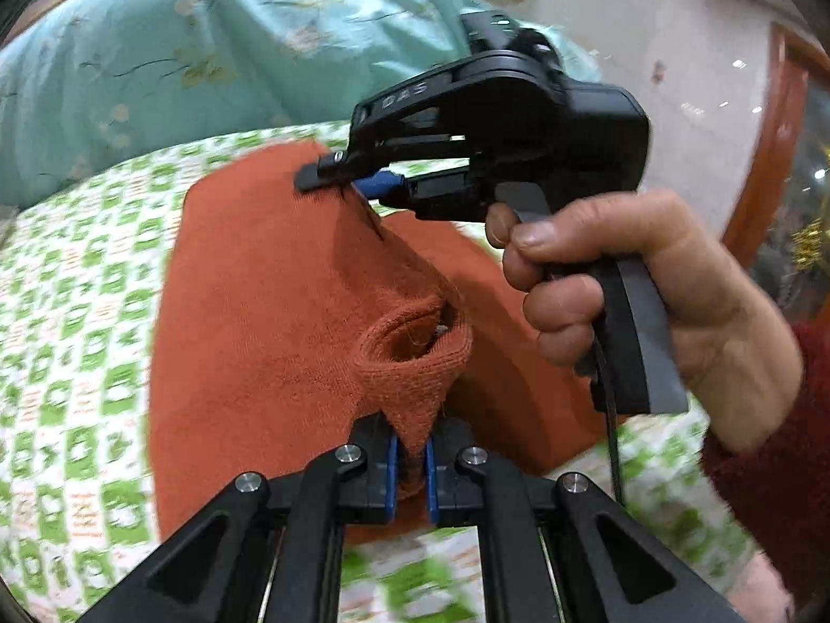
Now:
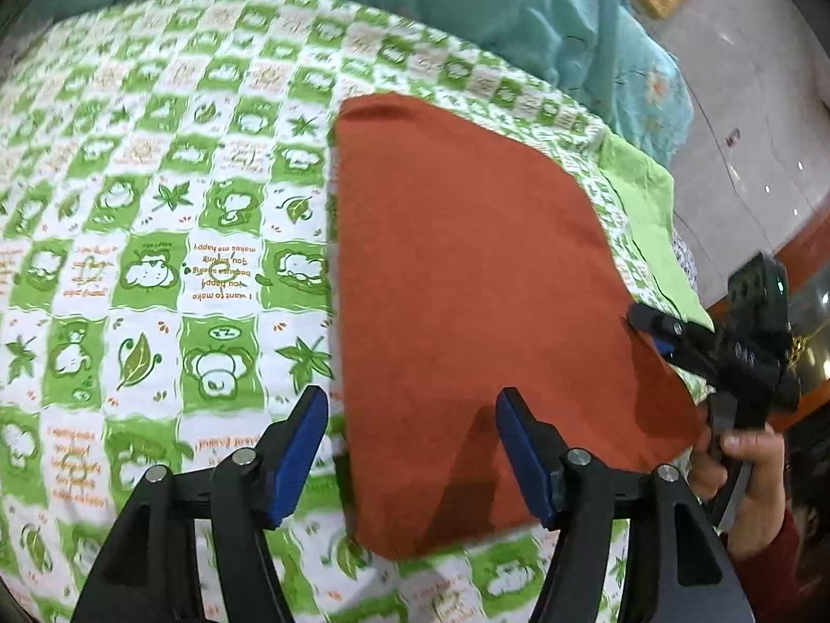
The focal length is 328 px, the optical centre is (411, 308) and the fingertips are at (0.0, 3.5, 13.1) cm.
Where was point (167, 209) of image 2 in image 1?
[62, 365]
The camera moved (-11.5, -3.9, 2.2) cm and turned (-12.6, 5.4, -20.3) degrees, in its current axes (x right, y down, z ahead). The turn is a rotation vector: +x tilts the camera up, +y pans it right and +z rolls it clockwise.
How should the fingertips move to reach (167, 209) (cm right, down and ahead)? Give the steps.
Match in image 1: (62, 365)
Lens distortion: too large to triangulate
Estimated depth ~ 14.3 cm
Right of the camera ~ -14.1 cm
Down from the camera ~ -5.7 cm
Offset = (right, down, depth) - fingertips = (-14.1, -5.7, 14.3) - (0.0, 3.5, 13.1) = (-14.1, -9.2, 1.2) cm
If I closed now, would that point be between the fingertips? no
